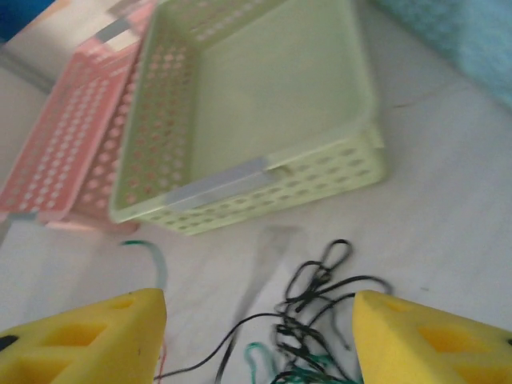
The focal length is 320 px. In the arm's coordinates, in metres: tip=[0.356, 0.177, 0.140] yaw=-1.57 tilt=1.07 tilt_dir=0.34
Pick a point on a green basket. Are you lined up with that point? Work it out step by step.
Green basket: pixel (253, 122)
Spot straight below the gripper: (369, 334)
Offset right in the image: about -0.080 m
Offset up in the image: about 0.198 m
Image right, in the arm's axes = (cos(yaw), sin(yaw)) = (cos(-1.57), sin(-1.57)) = (0.001, -1.000)
Image up, in the arm's axes = (-sin(yaw), cos(yaw)) = (1.000, 0.001)
Move = offset right * image right + offset up * image up = -0.080 * (0.001, -1.000) + 0.198 * (1.000, 0.001) = (0.198, 0.080) m
Goal = tip + move = (0.356, 0.177) + (0.198, 0.080) = (0.554, 0.257) m
Length of the move = sqrt(0.198^2 + 0.080^2) = 0.214 m
Lined up (within 0.02 m)? 0.214 >= 0.02, so no
